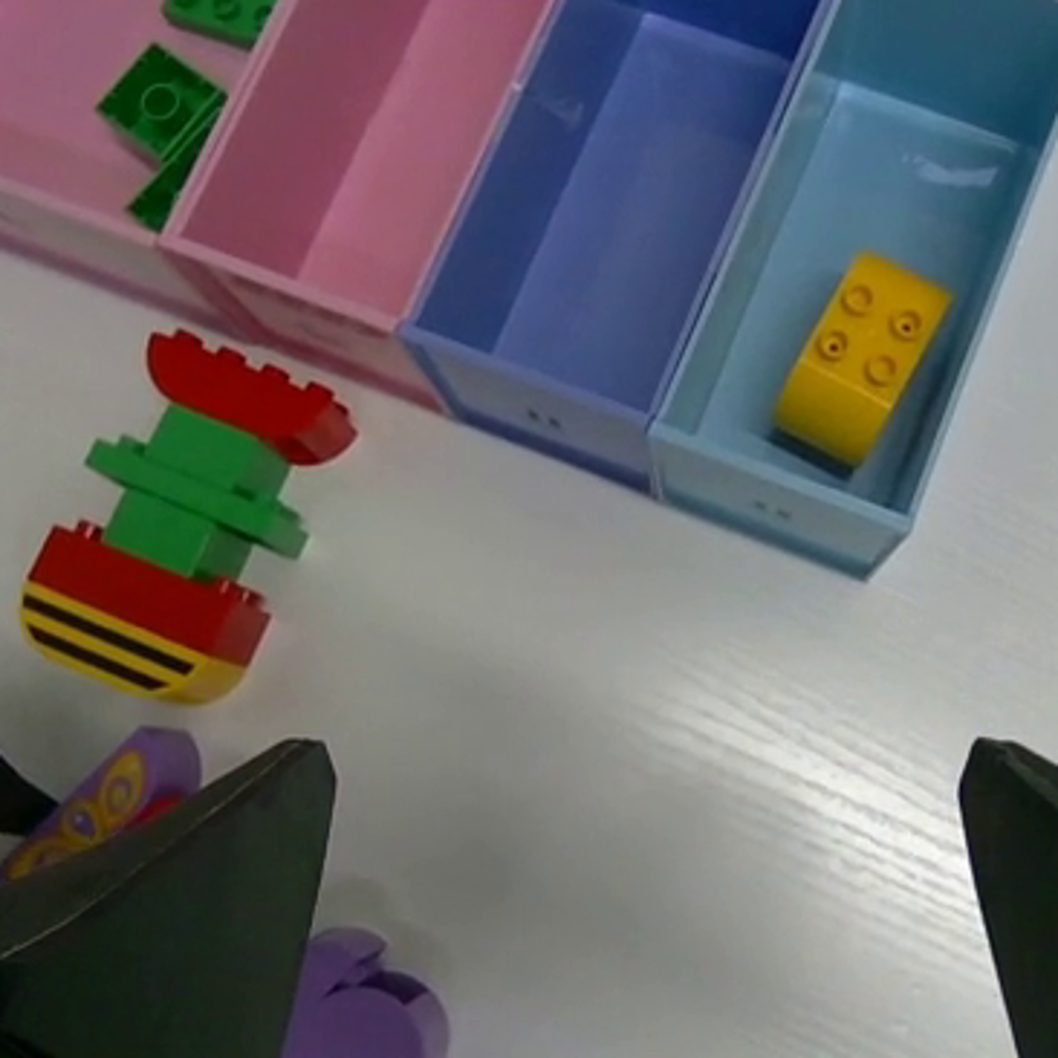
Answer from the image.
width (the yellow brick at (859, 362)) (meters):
0.03
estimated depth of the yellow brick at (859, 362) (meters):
0.34
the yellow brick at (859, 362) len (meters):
0.06
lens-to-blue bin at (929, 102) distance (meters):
0.39
